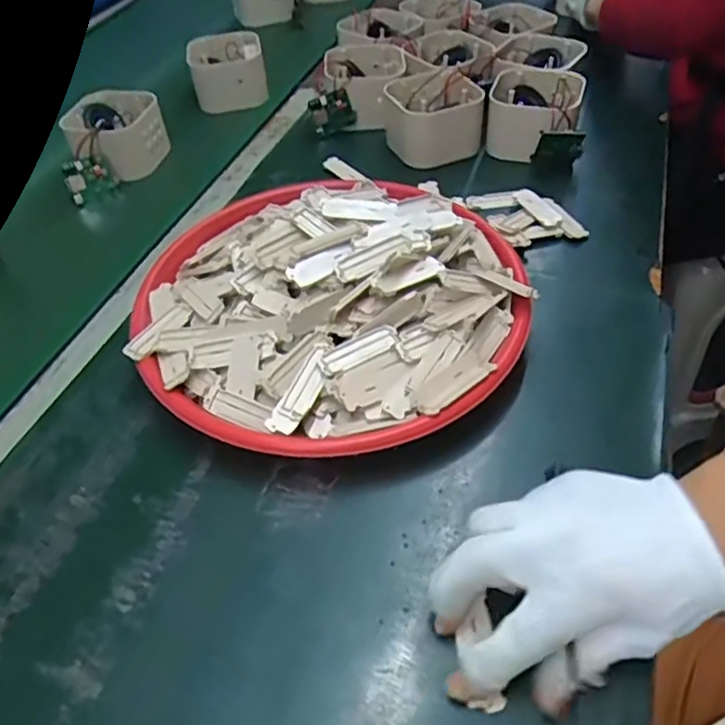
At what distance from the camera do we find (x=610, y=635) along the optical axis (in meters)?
0.300

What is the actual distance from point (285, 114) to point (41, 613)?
57.7 centimetres

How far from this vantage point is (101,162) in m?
0.655

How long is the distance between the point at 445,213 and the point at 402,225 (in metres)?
0.051

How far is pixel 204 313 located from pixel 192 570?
0.184 meters

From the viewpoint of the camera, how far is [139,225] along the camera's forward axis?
0.686 meters

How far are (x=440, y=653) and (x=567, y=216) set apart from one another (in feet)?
1.267

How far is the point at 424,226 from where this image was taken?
483mm

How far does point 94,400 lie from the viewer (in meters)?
0.455

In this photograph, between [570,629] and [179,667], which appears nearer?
[570,629]

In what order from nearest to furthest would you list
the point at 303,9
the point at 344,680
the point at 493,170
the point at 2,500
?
the point at 344,680 < the point at 2,500 < the point at 493,170 < the point at 303,9

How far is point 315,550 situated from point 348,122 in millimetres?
490

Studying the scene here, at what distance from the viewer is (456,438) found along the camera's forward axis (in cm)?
42.4

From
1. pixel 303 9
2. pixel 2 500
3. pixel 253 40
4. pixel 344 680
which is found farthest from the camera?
pixel 303 9

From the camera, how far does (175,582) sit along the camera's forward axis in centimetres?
36.6

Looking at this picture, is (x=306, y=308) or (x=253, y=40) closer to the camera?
(x=306, y=308)

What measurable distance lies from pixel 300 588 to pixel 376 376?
142 mm

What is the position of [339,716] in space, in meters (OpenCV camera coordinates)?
(-0.011, 0.176, 0.317)

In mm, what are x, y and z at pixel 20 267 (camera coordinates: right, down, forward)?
(-325, -90, 608)

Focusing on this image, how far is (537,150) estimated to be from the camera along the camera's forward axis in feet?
2.028

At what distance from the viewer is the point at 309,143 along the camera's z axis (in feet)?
2.249

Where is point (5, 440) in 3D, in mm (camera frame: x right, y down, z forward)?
(-247, 54, 441)

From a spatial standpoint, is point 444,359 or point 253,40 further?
point 253,40
